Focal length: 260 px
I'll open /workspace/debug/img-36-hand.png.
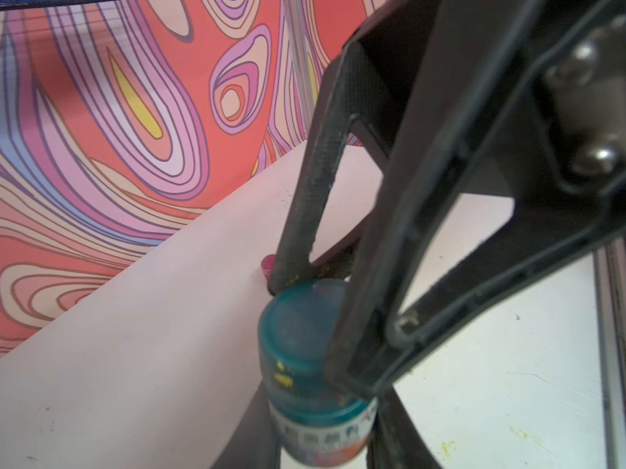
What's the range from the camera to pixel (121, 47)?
46.1 centimeters.
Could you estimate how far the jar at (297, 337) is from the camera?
6.8 centimeters.
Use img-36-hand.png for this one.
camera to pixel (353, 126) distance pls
9.2 centimeters.
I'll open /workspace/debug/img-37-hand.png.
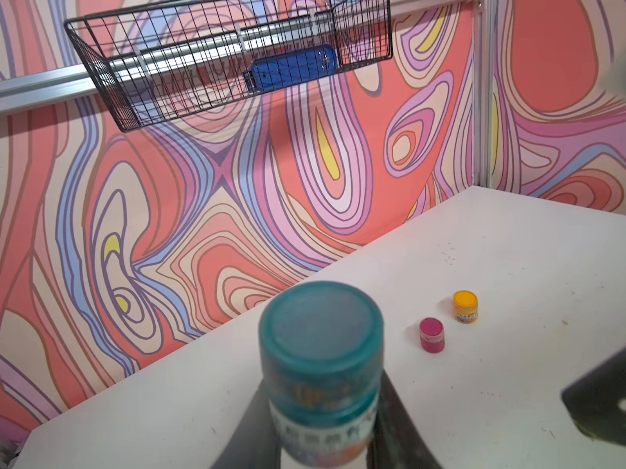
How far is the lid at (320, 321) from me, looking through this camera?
7.2 centimeters.
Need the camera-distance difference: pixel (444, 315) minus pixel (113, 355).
-8.2 centimeters.
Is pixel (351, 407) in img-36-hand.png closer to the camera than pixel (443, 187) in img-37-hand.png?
Yes.
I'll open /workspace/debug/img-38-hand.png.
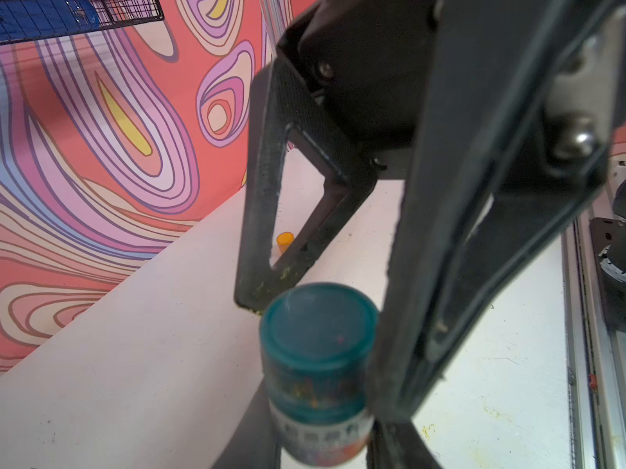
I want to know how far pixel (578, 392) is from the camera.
26.5 centimeters.
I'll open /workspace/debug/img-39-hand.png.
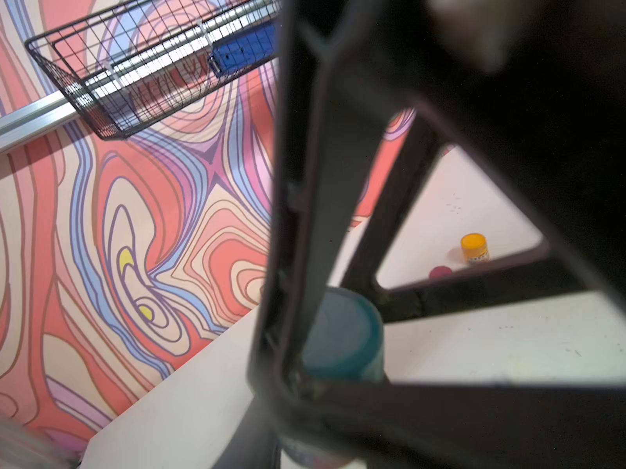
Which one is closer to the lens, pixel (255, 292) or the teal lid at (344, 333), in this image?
The teal lid at (344, 333).
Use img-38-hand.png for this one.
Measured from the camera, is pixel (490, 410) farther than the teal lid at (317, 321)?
Yes.
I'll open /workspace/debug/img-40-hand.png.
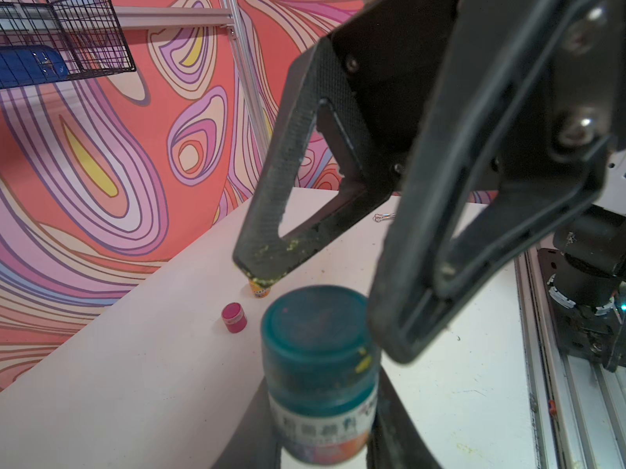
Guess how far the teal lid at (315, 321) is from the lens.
7.2 centimeters.
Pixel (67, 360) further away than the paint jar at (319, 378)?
Yes.
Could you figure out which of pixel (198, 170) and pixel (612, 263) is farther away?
Pixel (198, 170).
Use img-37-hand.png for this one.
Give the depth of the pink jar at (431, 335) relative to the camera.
36.4 centimeters.
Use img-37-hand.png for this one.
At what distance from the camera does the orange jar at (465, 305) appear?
38.9 centimeters.
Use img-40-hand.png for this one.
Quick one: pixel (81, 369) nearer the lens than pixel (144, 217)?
Yes.
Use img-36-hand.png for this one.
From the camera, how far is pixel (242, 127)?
68.8 centimeters.
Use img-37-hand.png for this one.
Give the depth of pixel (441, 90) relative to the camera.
64.9 centimeters.
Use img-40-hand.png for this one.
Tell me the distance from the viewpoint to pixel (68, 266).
49.7 centimeters.
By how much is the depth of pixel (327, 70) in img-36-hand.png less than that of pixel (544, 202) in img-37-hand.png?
49.9 centimeters.
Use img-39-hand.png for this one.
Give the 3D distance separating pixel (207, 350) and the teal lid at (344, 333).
56.6 centimeters.
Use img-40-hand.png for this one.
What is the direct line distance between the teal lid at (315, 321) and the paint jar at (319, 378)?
1.4 centimeters.
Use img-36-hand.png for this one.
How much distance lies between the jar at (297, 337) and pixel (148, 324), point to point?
44.4 centimeters.
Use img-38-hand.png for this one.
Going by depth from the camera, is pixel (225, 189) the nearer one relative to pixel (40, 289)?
No.
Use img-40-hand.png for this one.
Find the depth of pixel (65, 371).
43.9 centimeters.
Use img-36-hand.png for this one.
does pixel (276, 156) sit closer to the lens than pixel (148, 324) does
No.
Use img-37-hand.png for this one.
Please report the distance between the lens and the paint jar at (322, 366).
5.9 centimeters.
